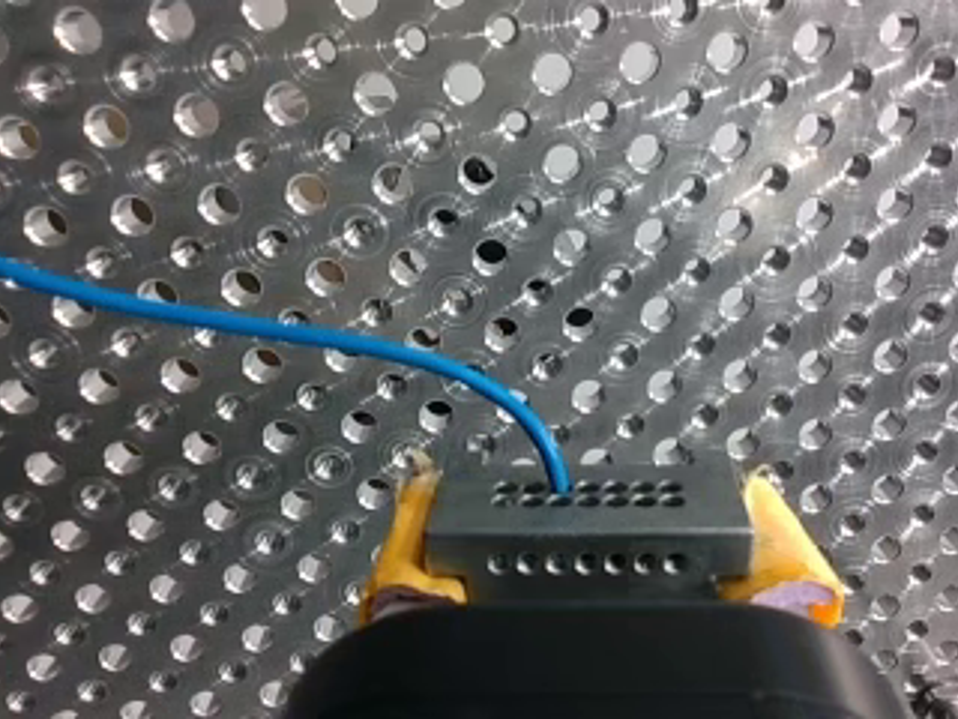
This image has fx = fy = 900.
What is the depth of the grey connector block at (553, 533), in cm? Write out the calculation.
Actual size: about 4.0 cm
Opposite edges: (426, 536), (749, 529)
Size in pixels = sqrt((749 - 426)^2 + (536 - 529)^2) = 323 px
Distance from the camera = focal length * actual size / size in pixels = 900 * 4.0 / 323 = 11.1 cm
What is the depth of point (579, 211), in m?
0.217
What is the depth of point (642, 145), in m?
0.212
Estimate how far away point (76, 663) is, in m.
0.253
